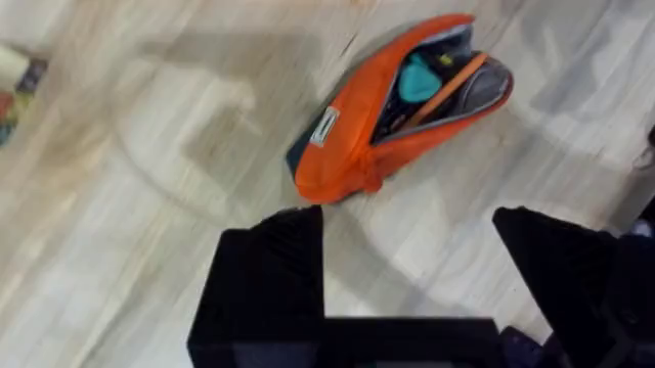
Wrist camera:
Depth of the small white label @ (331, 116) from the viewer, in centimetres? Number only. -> 35.4
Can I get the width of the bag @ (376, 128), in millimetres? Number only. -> 96
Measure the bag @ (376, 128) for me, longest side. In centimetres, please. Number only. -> 21.7
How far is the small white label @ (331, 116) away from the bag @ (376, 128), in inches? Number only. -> 2.2
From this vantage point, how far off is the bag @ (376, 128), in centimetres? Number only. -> 31.6
